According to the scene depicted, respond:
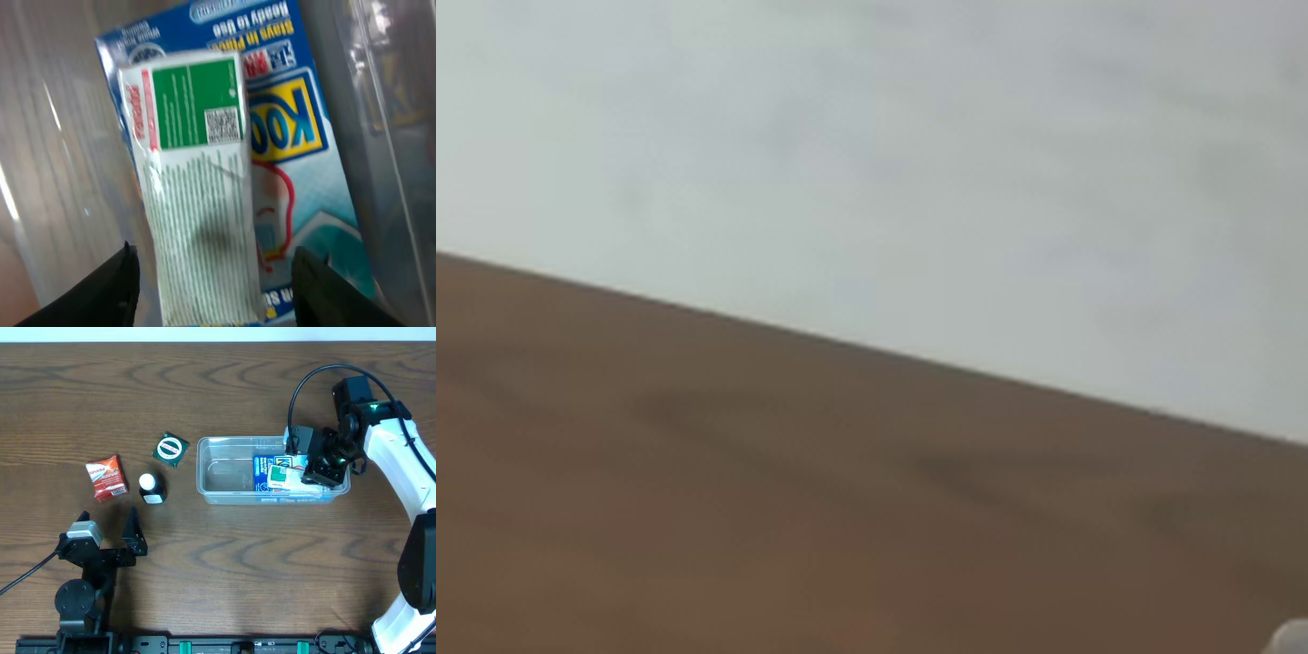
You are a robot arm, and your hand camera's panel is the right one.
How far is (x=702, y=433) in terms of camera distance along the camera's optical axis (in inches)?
20.53

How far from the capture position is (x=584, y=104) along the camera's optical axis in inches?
22.69

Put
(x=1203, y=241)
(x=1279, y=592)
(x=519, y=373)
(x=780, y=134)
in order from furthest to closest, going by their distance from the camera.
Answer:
(x=1203, y=241) > (x=780, y=134) > (x=1279, y=592) > (x=519, y=373)

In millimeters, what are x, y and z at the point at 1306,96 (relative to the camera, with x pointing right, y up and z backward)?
(172, 91, -623)

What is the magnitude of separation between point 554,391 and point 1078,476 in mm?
219

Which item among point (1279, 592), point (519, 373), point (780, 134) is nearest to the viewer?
point (519, 373)

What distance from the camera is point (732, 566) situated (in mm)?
447

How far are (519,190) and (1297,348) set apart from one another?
0.35m

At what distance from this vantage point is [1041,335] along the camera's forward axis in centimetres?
65.1

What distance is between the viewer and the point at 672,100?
58.1cm

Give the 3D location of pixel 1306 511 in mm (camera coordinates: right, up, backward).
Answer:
(181, -81, -629)

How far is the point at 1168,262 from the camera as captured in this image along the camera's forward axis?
64.6 centimetres

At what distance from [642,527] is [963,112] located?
241 mm

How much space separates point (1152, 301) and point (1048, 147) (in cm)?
8.9

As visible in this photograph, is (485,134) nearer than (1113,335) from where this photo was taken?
Yes

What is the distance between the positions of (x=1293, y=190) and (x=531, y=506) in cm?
36.5

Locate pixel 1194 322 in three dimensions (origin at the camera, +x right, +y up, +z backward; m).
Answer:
(0.139, 0.000, -0.660)

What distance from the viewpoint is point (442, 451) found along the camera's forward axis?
0.45 meters

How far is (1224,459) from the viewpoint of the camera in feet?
2.15

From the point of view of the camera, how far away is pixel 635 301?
1.990 feet

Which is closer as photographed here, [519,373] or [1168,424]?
[519,373]

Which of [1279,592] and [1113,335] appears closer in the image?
[1279,592]

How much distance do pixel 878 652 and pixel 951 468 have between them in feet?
0.46
